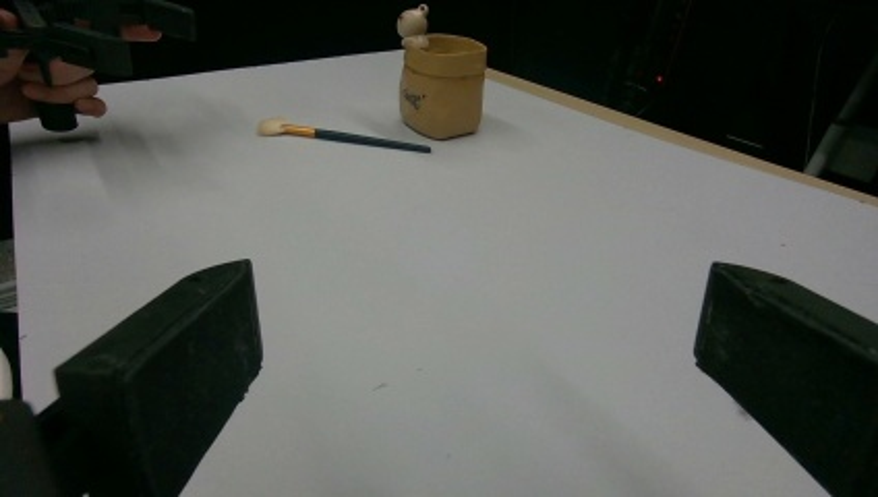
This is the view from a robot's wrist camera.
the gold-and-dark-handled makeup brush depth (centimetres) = 41.2
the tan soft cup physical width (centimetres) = 7.6
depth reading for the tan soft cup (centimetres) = 37.8
